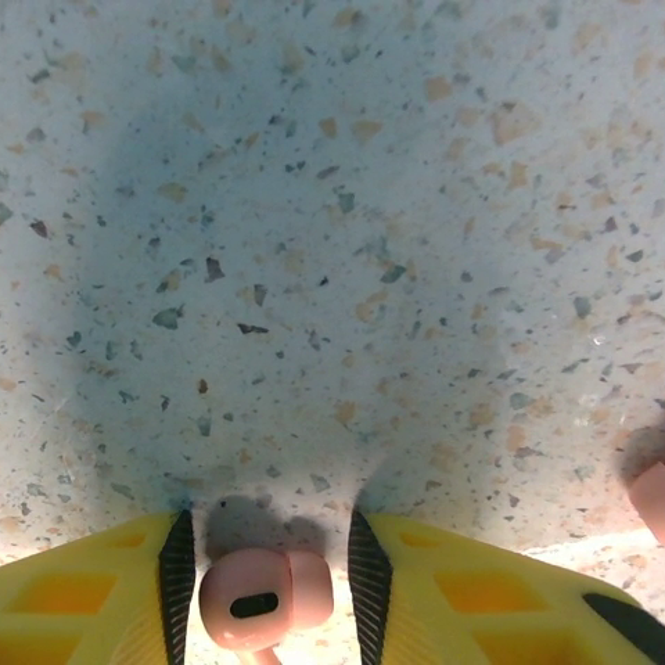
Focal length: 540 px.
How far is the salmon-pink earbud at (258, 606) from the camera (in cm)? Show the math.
Physical size ≈ 2.1 cm
Opposite edges: (200, 606), (331, 606)
Size in pixels = 331 − 200 = 131 px
Distance from the camera = focal length × physical size ÷ size in pixels = 540 × 2.1 ÷ 131 = 8.7 cm
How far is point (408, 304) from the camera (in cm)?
7.4
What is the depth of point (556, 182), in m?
0.067
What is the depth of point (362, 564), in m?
0.085
